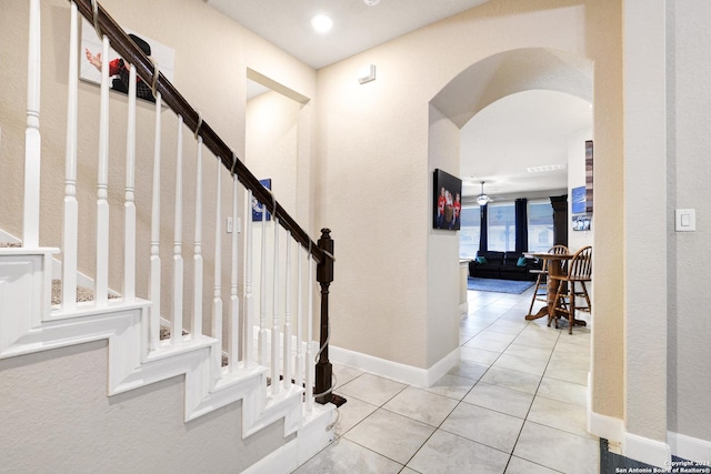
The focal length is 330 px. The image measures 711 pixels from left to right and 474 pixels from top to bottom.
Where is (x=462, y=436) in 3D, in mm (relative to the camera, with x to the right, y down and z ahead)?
(619, 1155, 1913)

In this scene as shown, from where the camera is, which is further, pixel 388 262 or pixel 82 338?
pixel 388 262

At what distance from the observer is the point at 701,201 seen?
1677mm

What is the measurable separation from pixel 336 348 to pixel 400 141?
1940 mm

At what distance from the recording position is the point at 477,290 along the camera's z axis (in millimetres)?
7773

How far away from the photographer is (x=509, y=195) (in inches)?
411

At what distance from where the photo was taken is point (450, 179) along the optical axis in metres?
2.90

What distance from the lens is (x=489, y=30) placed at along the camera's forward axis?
2346mm

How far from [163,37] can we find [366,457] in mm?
2831

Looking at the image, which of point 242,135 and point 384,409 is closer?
point 384,409

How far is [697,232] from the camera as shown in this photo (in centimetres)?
168

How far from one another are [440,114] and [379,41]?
2.70ft

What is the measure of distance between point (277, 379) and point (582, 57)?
2588 mm

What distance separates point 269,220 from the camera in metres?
3.61

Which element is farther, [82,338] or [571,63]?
[571,63]

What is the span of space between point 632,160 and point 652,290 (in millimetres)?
677

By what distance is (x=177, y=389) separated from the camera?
121 centimetres

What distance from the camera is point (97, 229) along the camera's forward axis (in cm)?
102

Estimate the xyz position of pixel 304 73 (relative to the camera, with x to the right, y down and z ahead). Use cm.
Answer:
(-49, -157, 318)

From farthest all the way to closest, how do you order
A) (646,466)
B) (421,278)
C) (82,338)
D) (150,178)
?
(421,278) → (150,178) → (646,466) → (82,338)

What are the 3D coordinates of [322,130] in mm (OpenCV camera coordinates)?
(-320, -1040, 3232)

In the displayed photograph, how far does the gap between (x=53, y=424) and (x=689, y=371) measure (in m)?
2.70

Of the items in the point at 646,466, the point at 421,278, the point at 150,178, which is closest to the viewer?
the point at 646,466
